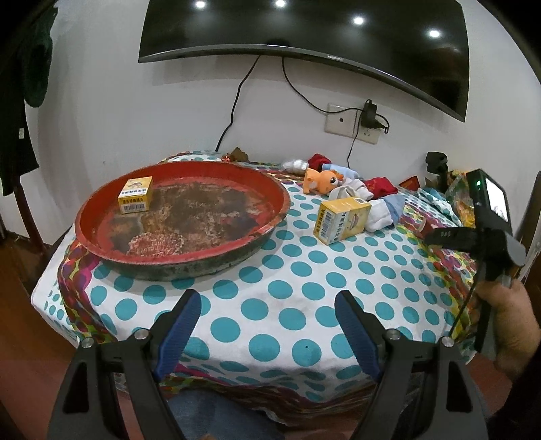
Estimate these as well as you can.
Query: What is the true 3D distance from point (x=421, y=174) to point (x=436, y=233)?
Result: 513 mm
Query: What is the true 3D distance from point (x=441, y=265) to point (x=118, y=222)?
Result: 522 mm
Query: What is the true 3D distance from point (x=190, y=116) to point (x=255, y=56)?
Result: 248 mm
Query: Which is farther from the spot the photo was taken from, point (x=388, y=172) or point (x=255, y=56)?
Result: point (x=388, y=172)
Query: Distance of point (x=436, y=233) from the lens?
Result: 204 mm
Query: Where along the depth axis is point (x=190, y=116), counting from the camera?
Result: 491 mm
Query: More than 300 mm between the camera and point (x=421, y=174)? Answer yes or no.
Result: yes
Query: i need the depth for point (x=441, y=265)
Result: 254 mm
